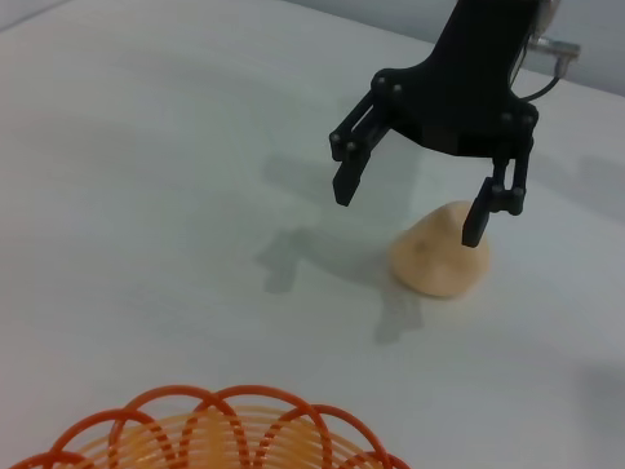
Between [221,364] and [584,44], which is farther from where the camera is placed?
[584,44]

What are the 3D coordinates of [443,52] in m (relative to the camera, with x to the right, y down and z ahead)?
(0.069, -0.096, 0.421)

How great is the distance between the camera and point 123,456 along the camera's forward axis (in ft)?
1.010

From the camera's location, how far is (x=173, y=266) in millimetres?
450

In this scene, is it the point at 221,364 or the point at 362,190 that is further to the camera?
the point at 362,190

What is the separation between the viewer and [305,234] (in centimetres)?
51.2

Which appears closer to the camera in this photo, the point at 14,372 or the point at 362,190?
the point at 14,372

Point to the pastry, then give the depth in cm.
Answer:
[437,257], 47.3 cm

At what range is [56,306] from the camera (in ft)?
1.305

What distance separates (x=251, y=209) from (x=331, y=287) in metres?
0.088

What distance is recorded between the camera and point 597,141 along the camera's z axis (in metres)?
0.779

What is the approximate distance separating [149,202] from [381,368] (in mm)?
188

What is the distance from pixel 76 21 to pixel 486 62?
451mm

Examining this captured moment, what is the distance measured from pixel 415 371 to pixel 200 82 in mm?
362

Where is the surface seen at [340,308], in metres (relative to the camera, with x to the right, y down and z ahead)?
(0.016, 0.043, 0.453)

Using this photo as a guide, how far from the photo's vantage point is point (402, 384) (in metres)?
0.410

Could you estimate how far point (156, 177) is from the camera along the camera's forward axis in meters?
0.529

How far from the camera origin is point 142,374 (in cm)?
37.3
